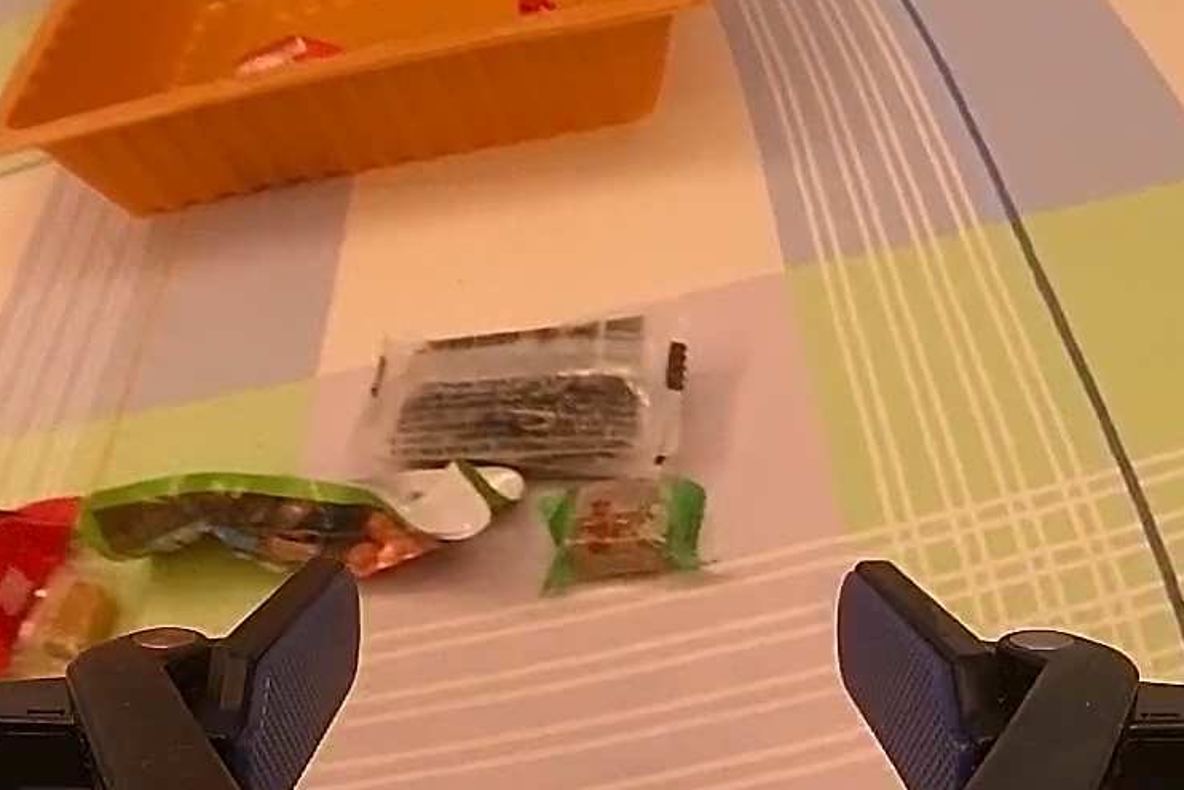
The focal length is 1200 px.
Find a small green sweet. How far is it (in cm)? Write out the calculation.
Location: (623, 532)
Endpoints: (550, 542), (703, 518)
Apparent span = √((703 - 550)² + (542 - 518)²) = 155 px
Physical span ≈ 3.8 cm
Depth = focal length · physical span / apparent span = 1200 · 3.8 / 155 = 29.4 cm
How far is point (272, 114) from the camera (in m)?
0.401
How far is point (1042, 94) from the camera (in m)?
0.388
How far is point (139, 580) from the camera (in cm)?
31.5
